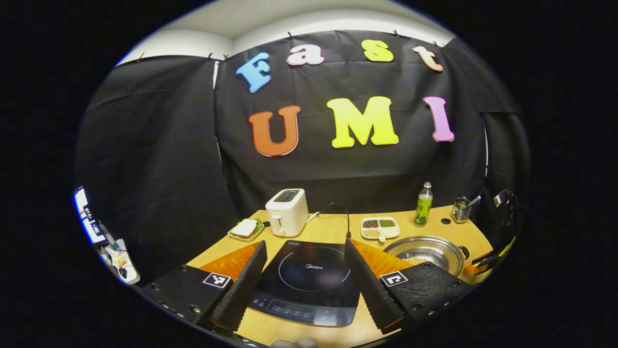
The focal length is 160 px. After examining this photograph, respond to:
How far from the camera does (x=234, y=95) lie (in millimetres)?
773

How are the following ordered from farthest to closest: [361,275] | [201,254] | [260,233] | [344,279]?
[260,233]
[201,254]
[344,279]
[361,275]

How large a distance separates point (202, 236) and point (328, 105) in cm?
110.5

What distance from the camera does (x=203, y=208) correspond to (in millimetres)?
744

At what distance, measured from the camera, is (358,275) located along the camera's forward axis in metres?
0.094

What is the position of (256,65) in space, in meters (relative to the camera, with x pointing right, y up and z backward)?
(-0.335, 0.816, -0.703)

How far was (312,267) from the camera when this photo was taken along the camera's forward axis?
35.4 centimetres

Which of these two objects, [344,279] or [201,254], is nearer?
[344,279]

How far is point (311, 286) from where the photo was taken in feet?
0.926

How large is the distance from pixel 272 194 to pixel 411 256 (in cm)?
76.7

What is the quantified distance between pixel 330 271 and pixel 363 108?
2.560ft

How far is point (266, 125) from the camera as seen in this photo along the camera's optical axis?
0.781 metres

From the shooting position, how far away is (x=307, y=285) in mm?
285

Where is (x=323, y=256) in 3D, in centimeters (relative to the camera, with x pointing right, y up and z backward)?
(4.5, -26.2, -39.2)

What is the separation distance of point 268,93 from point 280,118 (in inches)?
7.88

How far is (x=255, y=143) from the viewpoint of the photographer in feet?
2.690

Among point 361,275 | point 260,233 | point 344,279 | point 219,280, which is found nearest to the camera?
point 219,280

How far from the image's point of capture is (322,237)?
22.00 inches

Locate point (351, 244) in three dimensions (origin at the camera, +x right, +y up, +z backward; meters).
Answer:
(0.042, -0.074, -0.132)

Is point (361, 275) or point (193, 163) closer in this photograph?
point (361, 275)

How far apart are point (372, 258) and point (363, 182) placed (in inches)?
27.10

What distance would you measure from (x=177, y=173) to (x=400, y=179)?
1.190m

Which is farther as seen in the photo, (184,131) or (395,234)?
(184,131)
